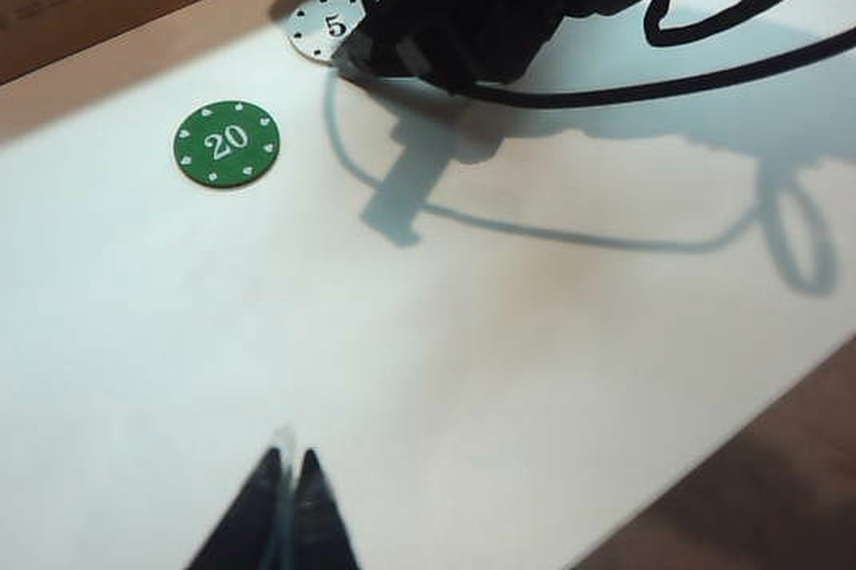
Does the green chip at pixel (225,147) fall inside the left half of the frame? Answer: yes
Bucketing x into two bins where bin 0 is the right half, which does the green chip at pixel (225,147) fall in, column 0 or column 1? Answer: column 1
